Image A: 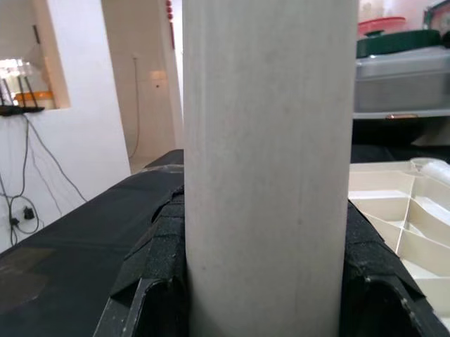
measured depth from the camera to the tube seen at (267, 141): 5.5 cm
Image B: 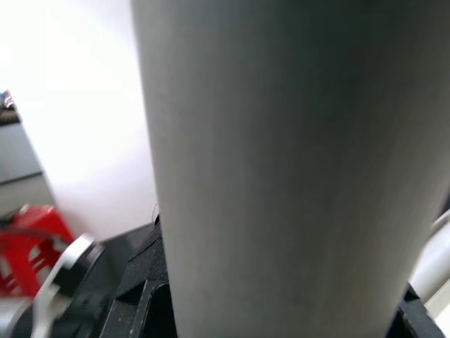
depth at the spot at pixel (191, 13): 4.2 cm
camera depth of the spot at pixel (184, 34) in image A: 6.1 cm
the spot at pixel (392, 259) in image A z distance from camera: 6.2 cm
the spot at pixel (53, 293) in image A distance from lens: 29.3 cm
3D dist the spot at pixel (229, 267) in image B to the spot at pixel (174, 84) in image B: 3.5 cm
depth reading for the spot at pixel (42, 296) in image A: 29.2 cm
